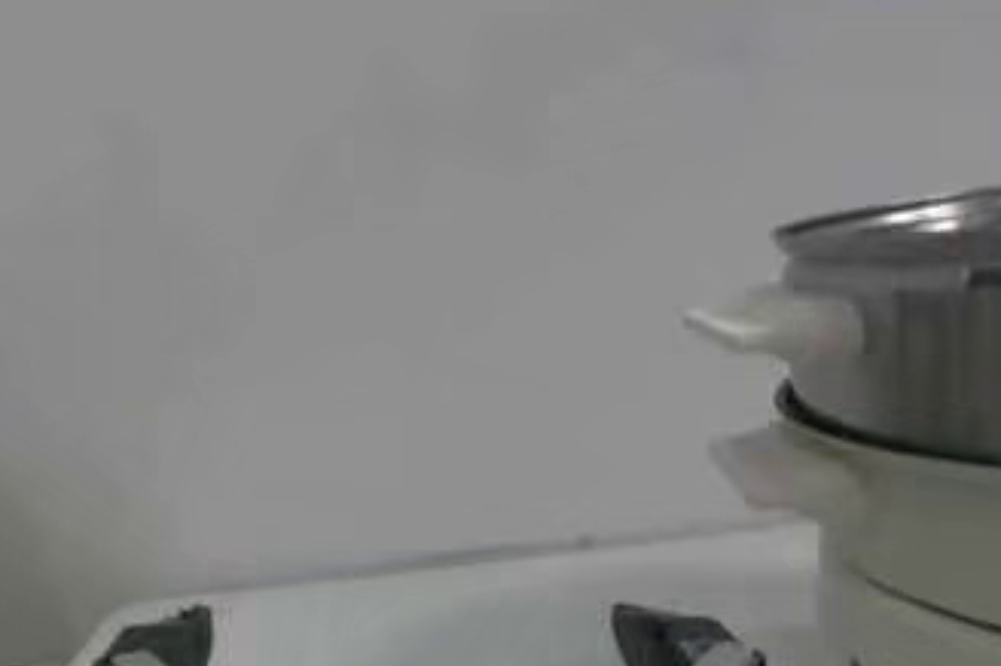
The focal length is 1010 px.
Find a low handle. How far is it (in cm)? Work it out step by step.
Location: (776, 322)
Edge pixels: (711, 308), (863, 340)
Size in pixels = √((863 - 711)² + (340 - 308)²) = 155 px
Physical size ≈ 6.0 cm
Distance from the camera = focal length × physical size / size in pixels = 1010 × 6.0 / 155 = 39.1 cm
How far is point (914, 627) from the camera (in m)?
0.35
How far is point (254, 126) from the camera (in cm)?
70.3
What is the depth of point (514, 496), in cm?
72.6
